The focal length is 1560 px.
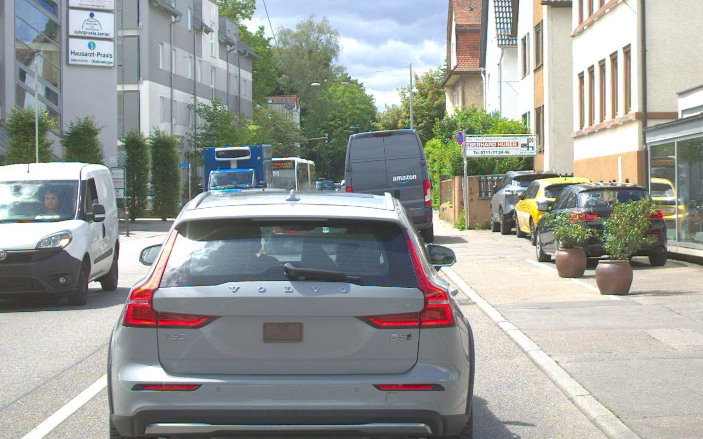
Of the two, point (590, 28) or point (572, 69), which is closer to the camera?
point (590, 28)

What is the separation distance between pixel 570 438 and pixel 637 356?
13.9ft

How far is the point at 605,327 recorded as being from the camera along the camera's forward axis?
16.3 m

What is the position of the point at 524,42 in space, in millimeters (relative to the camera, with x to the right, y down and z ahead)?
(7345, -7484, 65974)

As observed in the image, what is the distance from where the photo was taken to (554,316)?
17831 millimetres

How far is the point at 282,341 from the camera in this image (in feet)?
23.3

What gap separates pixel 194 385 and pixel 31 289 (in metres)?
12.8

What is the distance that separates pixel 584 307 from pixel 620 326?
264cm

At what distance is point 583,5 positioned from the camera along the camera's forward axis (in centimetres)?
4988

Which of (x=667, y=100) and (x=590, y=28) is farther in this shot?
(x=590, y=28)

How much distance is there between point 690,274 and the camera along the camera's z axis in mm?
24170

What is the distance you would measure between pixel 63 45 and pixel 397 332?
53167 mm

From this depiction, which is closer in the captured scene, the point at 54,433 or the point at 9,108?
the point at 54,433

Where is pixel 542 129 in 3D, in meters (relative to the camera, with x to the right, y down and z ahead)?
(6.78, -3.18, 55.09)

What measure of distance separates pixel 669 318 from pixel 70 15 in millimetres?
44490

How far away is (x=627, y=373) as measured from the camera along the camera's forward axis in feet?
40.5

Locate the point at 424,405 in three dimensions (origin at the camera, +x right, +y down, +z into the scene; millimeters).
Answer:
(337, 847, 7149)

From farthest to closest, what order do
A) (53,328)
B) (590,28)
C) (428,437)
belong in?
(590,28)
(53,328)
(428,437)

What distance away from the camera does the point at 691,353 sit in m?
13.7

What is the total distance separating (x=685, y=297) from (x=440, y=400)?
13083mm

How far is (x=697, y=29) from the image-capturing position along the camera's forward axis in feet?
113

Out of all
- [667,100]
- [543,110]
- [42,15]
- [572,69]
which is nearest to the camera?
[667,100]

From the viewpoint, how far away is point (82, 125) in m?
59.0
